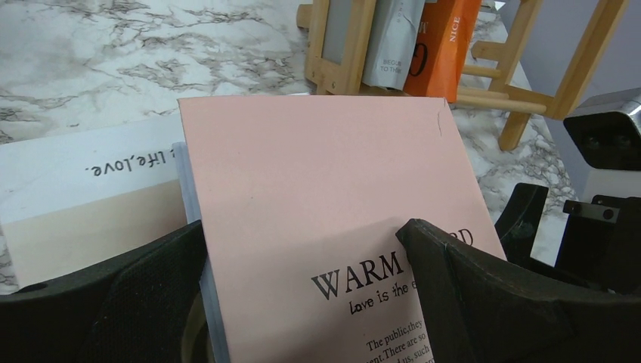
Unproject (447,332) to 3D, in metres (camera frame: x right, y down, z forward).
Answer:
(0.040, 0.048, 0.106)

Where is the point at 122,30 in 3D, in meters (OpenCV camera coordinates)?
(-0.236, -0.182, 0.381)

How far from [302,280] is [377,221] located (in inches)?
1.69

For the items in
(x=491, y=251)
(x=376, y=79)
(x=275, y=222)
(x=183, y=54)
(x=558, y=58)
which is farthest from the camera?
(x=558, y=58)

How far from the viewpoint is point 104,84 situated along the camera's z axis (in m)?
0.35

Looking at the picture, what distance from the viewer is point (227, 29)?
434 millimetres

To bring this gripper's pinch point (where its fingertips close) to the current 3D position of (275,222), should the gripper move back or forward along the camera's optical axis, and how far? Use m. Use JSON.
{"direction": "back", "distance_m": 0.024}

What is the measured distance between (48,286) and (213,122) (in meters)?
0.07

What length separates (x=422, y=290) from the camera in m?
0.13

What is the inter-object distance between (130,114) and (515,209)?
14.97 inches

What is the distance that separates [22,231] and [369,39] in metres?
0.29

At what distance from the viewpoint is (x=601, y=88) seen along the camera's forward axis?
1.906ft

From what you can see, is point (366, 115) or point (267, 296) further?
point (366, 115)

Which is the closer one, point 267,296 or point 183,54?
point 267,296

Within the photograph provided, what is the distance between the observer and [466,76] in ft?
1.91

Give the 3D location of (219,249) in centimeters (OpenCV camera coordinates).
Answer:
(-3.6, 2.2, 11.4)

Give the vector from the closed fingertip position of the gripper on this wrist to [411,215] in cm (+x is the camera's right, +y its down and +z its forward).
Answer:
(4.9, -0.4, 0.5)

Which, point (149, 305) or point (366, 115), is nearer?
point (149, 305)

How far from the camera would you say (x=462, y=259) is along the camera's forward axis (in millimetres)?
95

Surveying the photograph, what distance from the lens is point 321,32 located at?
40.8 centimetres

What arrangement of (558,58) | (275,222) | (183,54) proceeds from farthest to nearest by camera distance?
(558,58) > (183,54) > (275,222)

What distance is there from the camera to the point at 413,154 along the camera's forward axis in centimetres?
16.5

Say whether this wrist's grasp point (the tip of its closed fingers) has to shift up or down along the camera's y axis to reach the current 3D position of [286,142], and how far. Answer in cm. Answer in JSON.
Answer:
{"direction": "up", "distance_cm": 3.6}

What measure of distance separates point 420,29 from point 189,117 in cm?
26.7

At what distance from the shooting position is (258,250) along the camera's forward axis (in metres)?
0.12

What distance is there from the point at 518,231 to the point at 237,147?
199 mm

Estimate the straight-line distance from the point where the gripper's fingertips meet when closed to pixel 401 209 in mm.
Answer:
45
